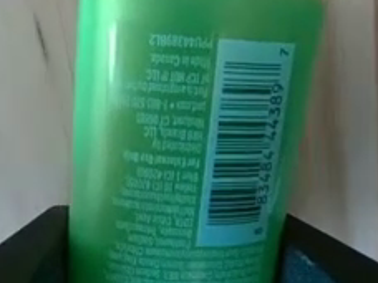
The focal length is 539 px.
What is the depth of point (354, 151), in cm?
11.3
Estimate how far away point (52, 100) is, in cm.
10.7
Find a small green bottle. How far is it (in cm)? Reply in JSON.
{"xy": [181, 177], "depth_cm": 8.0}
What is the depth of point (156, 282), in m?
0.084
